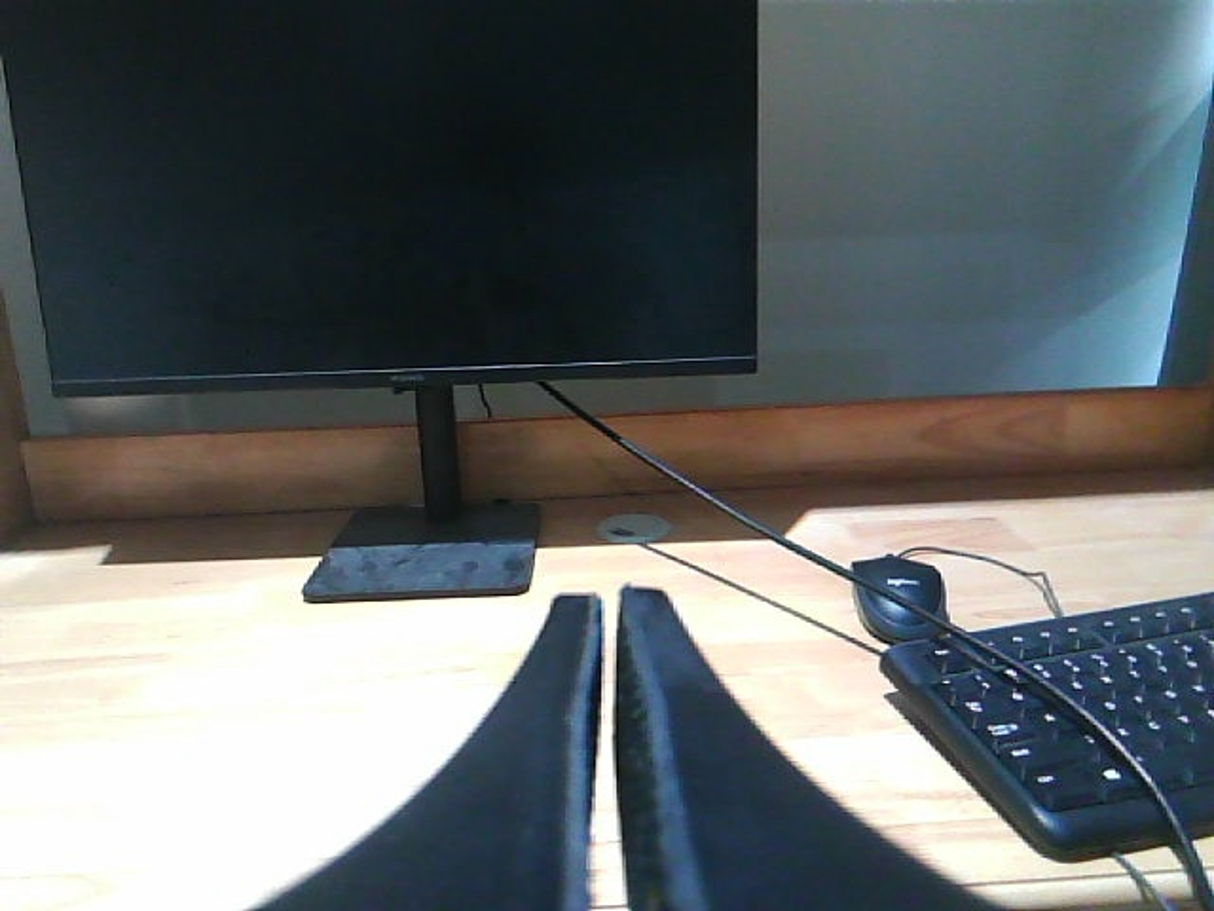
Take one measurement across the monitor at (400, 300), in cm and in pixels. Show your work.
Physical span: about 52.3 cm
Endpoints: (38, 300), (755, 300)
Span in pixels = 755 - 38 = 717 px
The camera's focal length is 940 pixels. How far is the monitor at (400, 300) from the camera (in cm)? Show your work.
Distance = focal length * physical span / span in pixels = 940 * 52.3 / 717 = 68.6 cm
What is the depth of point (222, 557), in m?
0.786
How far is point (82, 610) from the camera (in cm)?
69.7
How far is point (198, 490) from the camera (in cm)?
87.4
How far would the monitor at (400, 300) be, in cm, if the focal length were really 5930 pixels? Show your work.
Distance = focal length * physical span / span in pixels = 5930 * 52.3 / 717 = 432.6 cm
